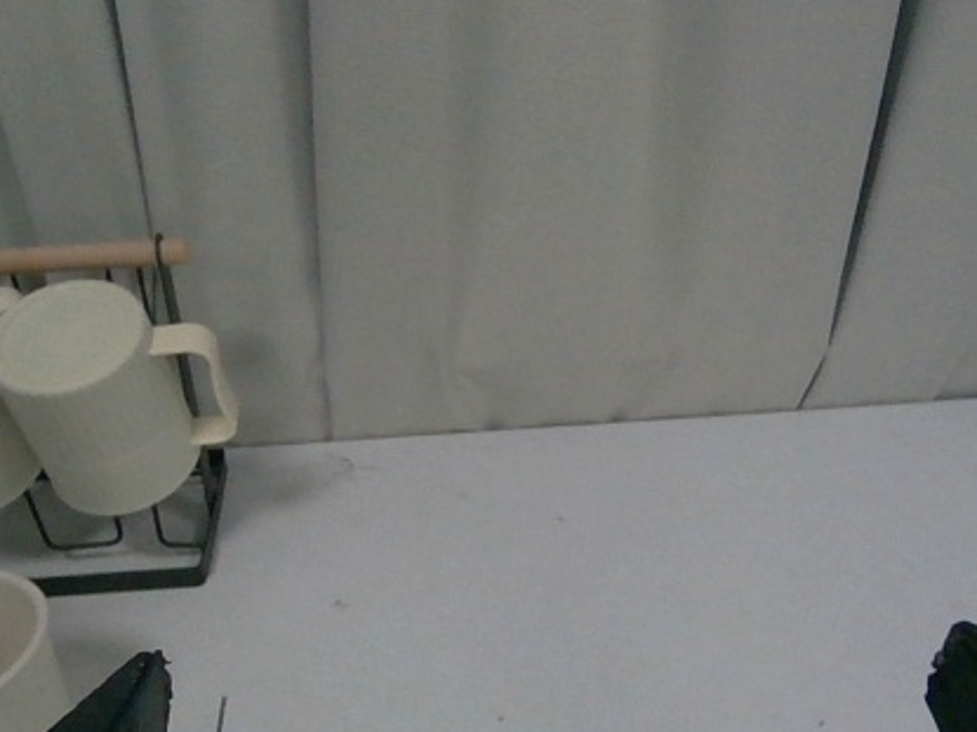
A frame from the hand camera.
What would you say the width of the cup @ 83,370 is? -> Around 9.8 cm
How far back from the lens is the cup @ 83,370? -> Around 41.9 cm
